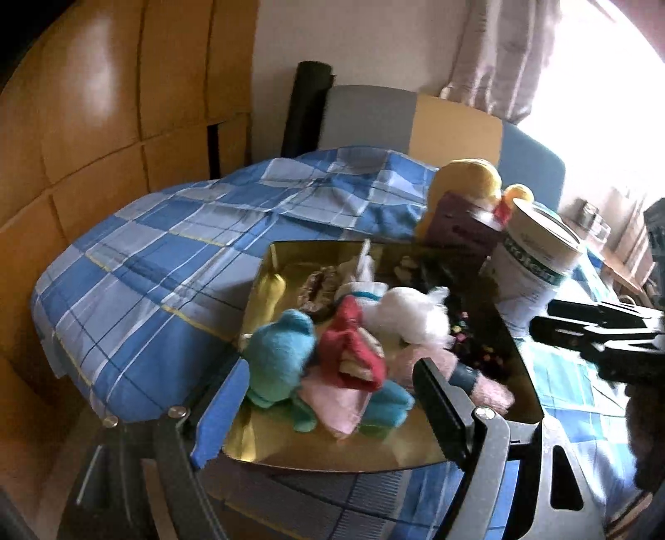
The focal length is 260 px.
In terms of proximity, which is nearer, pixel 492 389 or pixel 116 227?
pixel 492 389

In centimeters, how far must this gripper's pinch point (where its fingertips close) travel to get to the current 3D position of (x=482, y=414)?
8.2

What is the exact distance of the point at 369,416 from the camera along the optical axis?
0.20m

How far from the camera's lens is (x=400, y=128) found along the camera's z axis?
2.773 feet

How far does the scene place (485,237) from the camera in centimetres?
31.1

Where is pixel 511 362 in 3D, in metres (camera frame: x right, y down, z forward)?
(0.197, 0.078, 0.218)

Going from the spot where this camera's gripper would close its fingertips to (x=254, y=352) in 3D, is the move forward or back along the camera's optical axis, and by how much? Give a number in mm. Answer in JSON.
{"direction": "forward", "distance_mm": 63}

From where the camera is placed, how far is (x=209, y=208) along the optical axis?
521mm

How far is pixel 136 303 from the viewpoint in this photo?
0.29 m

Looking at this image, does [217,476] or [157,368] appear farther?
[157,368]

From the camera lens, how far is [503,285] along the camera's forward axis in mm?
285

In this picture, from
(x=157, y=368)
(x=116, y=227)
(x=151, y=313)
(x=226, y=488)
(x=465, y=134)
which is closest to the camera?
(x=226, y=488)

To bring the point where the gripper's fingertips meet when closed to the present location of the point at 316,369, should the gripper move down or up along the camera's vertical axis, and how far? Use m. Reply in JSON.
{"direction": "down", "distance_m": 0.031}

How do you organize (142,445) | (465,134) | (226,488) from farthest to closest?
1. (465,134)
2. (226,488)
3. (142,445)

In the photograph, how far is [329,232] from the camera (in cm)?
45.6

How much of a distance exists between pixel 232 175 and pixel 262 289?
0.58 metres

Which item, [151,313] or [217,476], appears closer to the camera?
[217,476]

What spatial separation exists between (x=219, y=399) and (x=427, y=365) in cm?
8.7

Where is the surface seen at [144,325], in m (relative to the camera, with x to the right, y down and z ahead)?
(-0.242, 0.046, 0.267)

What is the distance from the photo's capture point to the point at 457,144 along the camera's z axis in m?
0.81

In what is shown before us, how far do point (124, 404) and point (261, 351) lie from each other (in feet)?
0.59

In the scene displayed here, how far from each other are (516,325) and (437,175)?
29.6cm

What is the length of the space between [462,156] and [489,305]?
845 millimetres

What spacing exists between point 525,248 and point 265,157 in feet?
4.62

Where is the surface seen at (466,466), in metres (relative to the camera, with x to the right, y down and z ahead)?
(0.042, 0.054, 0.056)

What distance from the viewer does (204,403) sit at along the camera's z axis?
7.5 cm

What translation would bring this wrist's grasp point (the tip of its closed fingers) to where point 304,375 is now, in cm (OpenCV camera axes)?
(-2.1, 3.5, 7.1)
